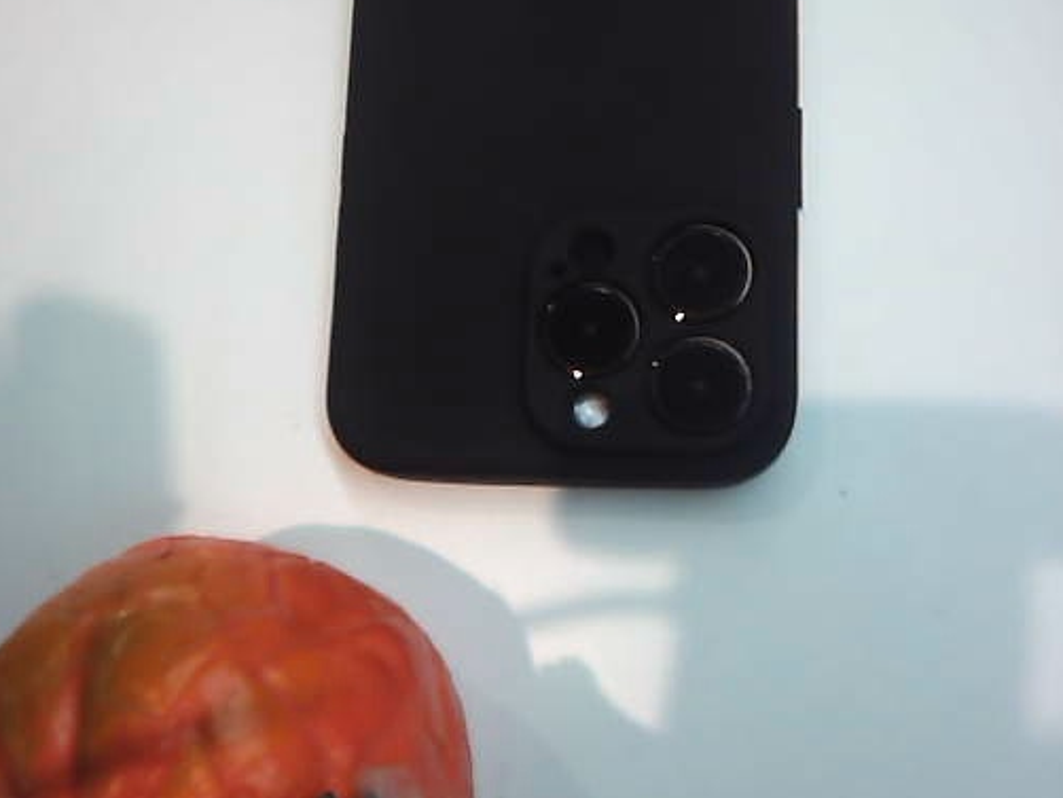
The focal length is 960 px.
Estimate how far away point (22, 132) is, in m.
0.20
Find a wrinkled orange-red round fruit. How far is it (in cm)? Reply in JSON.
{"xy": [132, 758], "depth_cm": 10.4}
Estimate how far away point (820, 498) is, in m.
0.16
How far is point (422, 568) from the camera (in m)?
0.17
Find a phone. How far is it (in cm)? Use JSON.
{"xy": [570, 212], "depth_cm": 16.5}
